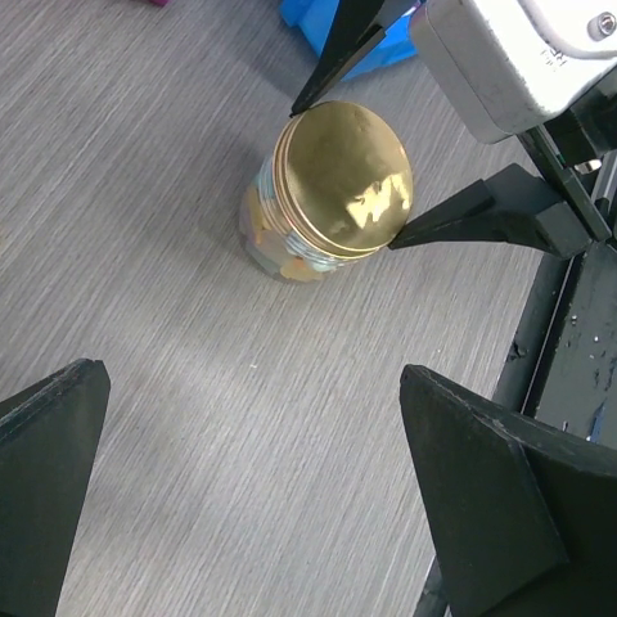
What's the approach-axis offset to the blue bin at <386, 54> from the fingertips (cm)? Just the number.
27.4
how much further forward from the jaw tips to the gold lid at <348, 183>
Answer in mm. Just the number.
136
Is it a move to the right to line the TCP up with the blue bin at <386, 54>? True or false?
true
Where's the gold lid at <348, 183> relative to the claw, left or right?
right
